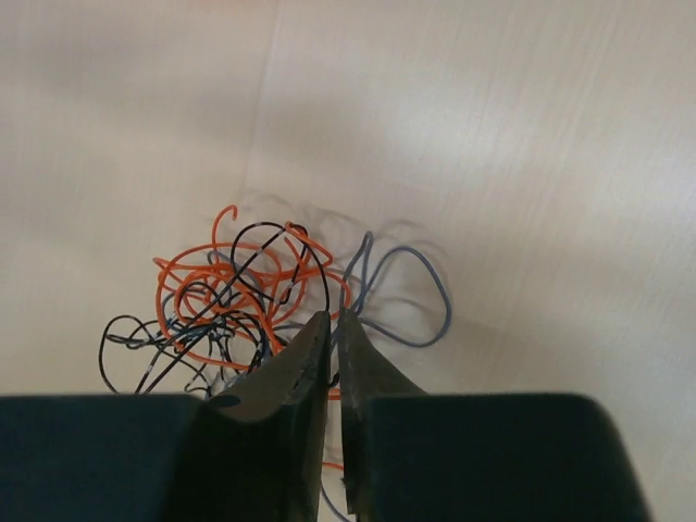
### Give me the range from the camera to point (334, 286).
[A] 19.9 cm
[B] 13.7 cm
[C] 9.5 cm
[A] 19.9 cm

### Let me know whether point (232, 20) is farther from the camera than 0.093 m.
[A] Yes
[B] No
[A] Yes

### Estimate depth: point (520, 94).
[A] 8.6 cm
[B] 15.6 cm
[B] 15.6 cm

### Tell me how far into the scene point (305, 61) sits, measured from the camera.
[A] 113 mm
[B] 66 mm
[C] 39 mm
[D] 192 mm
[D] 192 mm

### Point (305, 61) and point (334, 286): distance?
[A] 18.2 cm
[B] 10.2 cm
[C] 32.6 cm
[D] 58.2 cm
[B] 10.2 cm

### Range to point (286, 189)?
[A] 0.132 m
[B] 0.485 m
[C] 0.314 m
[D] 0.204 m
[D] 0.204 m

